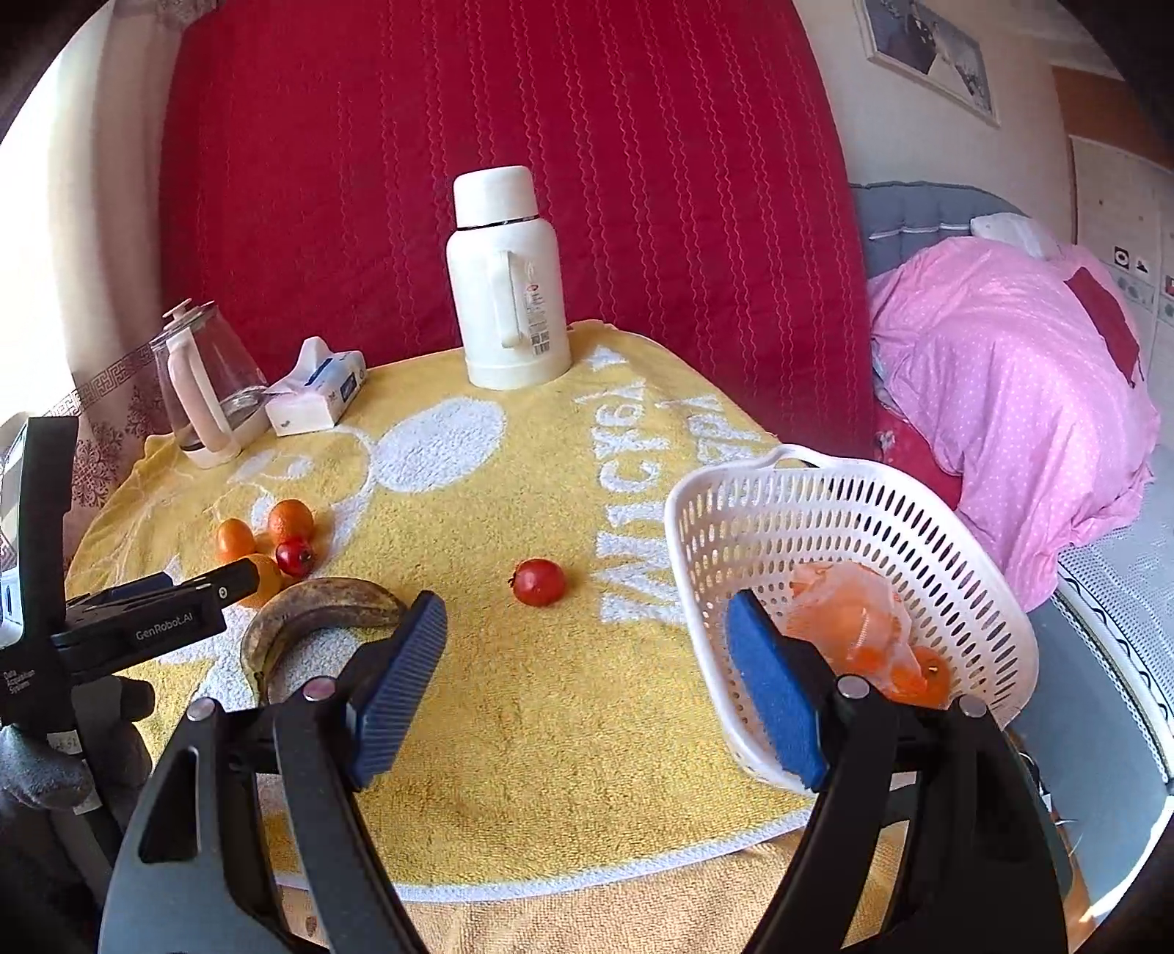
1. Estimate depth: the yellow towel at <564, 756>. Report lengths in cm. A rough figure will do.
Around 17 cm.
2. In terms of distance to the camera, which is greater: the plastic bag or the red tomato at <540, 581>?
The red tomato.
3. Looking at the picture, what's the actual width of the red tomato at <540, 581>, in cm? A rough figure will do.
Around 3 cm.
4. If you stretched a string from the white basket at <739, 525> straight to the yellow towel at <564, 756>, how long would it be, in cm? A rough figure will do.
Around 14 cm.
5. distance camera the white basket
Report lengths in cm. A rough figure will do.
Around 22 cm.
